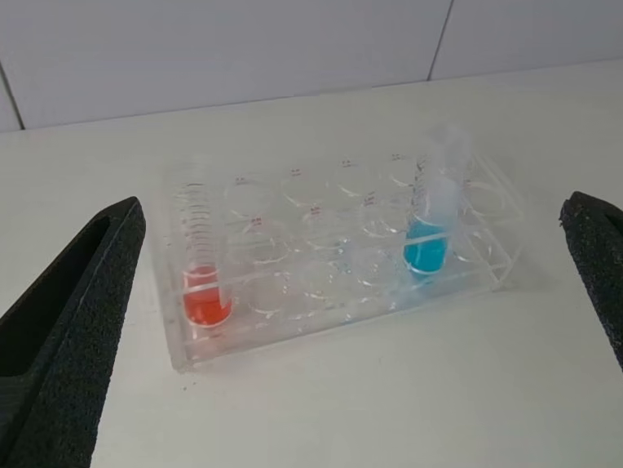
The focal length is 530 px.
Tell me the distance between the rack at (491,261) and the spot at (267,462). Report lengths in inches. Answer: That's roughly 9.1 inches.
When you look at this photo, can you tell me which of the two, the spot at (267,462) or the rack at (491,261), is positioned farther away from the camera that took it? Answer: The rack at (491,261) lies farther out.
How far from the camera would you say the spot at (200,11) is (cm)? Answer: 42.6 centimeters from the camera.
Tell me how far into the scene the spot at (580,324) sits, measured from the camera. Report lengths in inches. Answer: Roughly 15.2 inches.
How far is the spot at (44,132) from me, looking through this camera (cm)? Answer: Looks like 45.7 centimeters.
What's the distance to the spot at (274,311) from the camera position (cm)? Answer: Around 36.4 centimeters.
